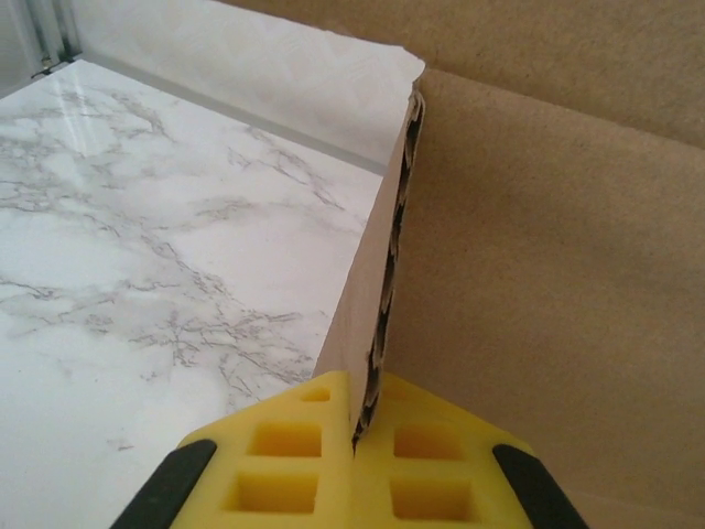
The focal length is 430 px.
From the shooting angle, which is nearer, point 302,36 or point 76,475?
point 76,475

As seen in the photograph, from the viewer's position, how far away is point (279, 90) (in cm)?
40.9

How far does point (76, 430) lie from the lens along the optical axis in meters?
0.207

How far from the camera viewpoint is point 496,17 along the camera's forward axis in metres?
0.070

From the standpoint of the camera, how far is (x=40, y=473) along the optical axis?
194mm

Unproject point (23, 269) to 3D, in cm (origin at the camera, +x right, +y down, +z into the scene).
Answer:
(-19.5, 0.4, 25.4)

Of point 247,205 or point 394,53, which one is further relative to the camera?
point 394,53

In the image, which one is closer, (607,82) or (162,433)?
(607,82)

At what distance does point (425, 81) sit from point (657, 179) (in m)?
0.058

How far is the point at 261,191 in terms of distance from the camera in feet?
1.125

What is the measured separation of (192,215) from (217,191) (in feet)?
0.106

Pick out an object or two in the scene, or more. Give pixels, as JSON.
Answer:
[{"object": "paper box", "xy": [550, 276]}]

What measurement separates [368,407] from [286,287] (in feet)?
0.735

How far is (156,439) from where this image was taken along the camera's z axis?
213mm

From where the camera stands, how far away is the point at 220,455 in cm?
6.1

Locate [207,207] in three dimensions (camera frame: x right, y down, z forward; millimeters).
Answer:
(-106, -41, 319)

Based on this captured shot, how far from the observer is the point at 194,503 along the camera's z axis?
0.051 meters

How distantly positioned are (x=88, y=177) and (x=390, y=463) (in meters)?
0.330
